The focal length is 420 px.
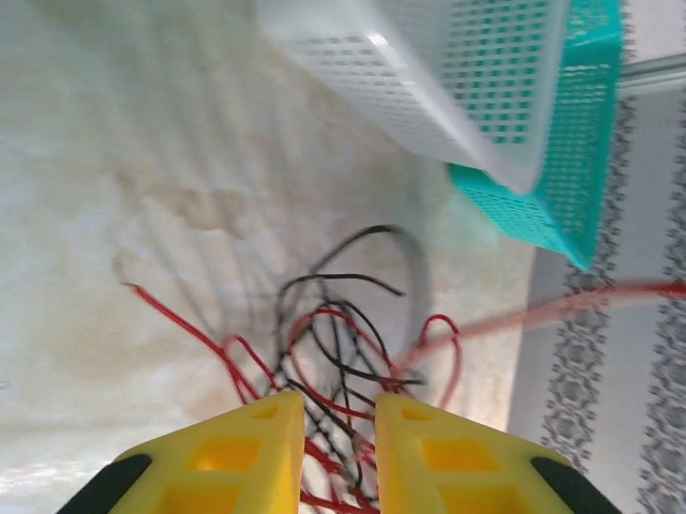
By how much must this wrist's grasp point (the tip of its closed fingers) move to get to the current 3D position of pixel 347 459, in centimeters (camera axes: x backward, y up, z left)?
(-25.9, -13.3, -0.9)

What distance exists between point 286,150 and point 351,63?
0.071m

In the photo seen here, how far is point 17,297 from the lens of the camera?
0.174 m

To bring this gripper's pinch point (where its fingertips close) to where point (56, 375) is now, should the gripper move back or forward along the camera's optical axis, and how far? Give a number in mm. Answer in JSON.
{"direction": "forward", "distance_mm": 93}

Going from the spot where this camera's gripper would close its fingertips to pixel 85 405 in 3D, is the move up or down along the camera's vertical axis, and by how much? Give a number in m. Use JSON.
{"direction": "down", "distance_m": 0.034}

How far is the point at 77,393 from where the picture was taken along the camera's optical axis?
194 mm

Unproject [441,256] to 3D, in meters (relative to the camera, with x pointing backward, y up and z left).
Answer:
(-0.449, 0.004, -0.112)

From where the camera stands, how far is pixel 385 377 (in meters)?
0.387

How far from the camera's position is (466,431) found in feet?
0.238

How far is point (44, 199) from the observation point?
17.8 cm

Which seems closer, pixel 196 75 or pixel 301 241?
pixel 196 75

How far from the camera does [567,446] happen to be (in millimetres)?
657

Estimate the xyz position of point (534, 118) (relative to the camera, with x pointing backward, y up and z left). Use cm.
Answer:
(-34.1, 11.6, -16.2)

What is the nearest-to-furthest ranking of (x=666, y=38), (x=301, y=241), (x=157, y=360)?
(x=157, y=360)
(x=301, y=241)
(x=666, y=38)

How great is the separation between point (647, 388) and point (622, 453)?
0.339 ft

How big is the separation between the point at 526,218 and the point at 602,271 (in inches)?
13.83

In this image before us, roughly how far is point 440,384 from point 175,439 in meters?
0.440

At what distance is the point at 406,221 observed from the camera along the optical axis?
0.393m

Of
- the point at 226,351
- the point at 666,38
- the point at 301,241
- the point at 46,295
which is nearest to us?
the point at 46,295

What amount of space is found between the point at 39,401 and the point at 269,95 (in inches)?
8.01

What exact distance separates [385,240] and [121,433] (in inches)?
9.58

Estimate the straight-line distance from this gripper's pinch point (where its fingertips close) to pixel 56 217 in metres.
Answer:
0.160

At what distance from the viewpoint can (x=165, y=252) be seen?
0.722 feet

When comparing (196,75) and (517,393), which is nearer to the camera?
(196,75)

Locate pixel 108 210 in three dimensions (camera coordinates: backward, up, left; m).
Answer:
(-0.197, 0.024, 0.107)

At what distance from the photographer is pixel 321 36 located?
0.214 metres
